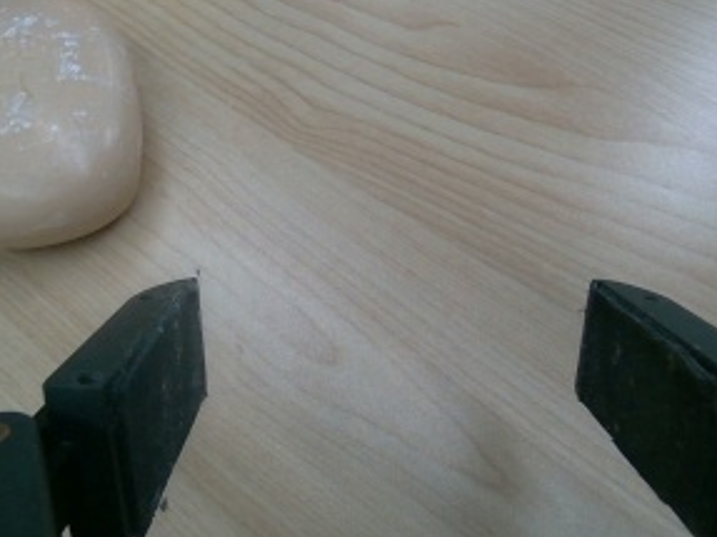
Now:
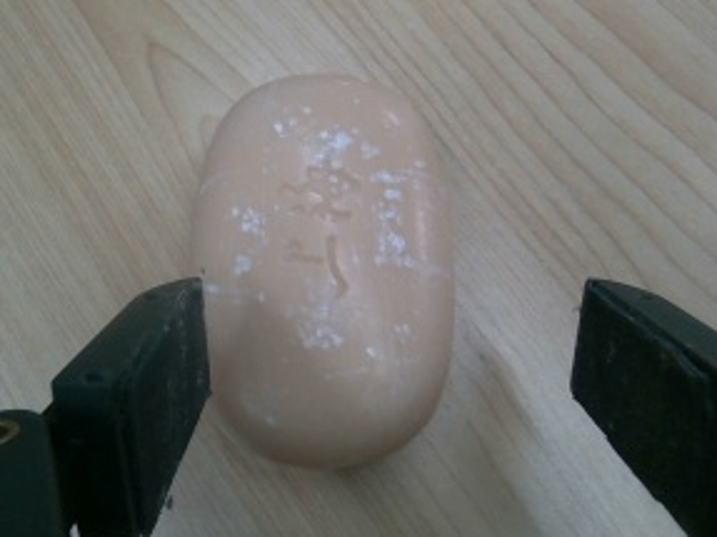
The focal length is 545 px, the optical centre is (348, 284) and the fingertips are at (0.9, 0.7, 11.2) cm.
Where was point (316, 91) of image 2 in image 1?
[12, 0]
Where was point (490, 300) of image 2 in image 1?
[188, 132]
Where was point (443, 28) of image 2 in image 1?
out of view
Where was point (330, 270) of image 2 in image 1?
[20, 88]
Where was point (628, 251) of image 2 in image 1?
[293, 85]
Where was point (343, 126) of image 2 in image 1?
[30, 12]
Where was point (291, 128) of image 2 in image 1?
out of view
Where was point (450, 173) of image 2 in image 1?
[154, 67]
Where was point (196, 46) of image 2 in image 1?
out of view
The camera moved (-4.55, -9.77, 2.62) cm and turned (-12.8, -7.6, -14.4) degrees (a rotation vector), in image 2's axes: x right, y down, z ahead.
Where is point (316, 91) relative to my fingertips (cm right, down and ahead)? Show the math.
In image 1: (12, 0)
Lens distortion: small
Without the rotation = (12, 0) rotated by (12.8, 7.6, 14.4) degrees = (159, -230)
Shift in y = -230 - 91 = -321 px
Pixels from centre = -230 - 284 = -514 px
Depth = (focal length × move down - pixels from centre × move ahead) / shift = (545 × (-9.77) - (-514) × 2.62) / (-321) = (-5324.65 - (-1346.68)) / (-321) = -3977.97 / (-321) = 12.4 cm
Right of the camera = (x - centre x) × depth / focal length = (316 - 348) × 12.4 / 545 = -0.7 cm
Down from the camera = (y - centre y) × depth / focal length = (91 - 284) × 12.4 / 545 = -4.4 cm
Offset = (right, down, depth) - fingertips = (-0.7, -4.4, 12.4) - (0.9, 0.7, 11.2) = (-1.6, -5.1, 1.2) cm
Is that point where the fingertips would close? no
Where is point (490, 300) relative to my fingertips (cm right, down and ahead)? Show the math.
In image 1: (188, 132)
Lens distortion: small
Without the rotation = (188, 132) rotated by (12.8, 7.6, 14.4) degrees = (313, -33)
Shift in y = -33 - 300 = -333 px
Pixels from centre = -33 - 284 = -317 px
Depth = (focal length × move down - pixels from centre × move ahead) / shift = (545 × (-9.77) - (-317) × 2.62) / (-333) = (-5324.65 - (-830.54)) / (-333) = -4494.11 / (-333) = 13.5 cm
Right of the camera = (x - centre x) × depth / focal length = (490 - 348) × 13.5 / 545 = 3.5 cm
Down from the camera = (y - centre y) × depth / focal length = (300 - 284) × 13.5 / 545 = 0.4 cm
Offset = (right, down, depth) - fingertips = (3.5, 0.4, 13.5) - (0.9, 0.7, 11.2) = (2.6, -0.3, 2.3) cm
Is that point where the fingertips would close? no
